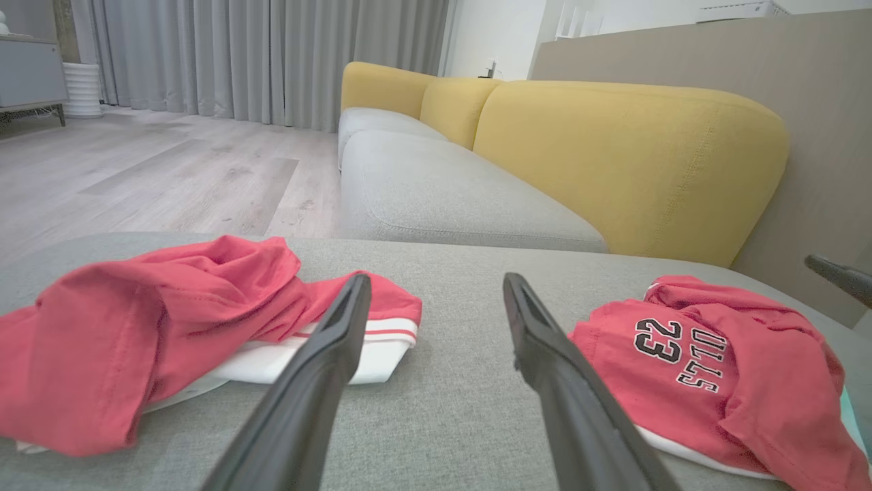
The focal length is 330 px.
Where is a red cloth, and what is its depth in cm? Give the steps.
Location: (137, 322)
Opposite edges: (115, 262), (192, 381)
Apparent span = √((192 - 115)² + (381 - 262)²) = 142 px
Actual span ≈ 7.1 cm
Depth = focal length × actual span / apparent span = 330 × 7.1 / 142 = 16.5 cm
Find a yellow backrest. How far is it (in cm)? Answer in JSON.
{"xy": [658, 159], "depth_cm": 70.5}
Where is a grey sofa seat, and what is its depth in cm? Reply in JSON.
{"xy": [428, 193], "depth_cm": 70.7}
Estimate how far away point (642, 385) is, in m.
0.232
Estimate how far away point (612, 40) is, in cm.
125.1
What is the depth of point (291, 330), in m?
0.218
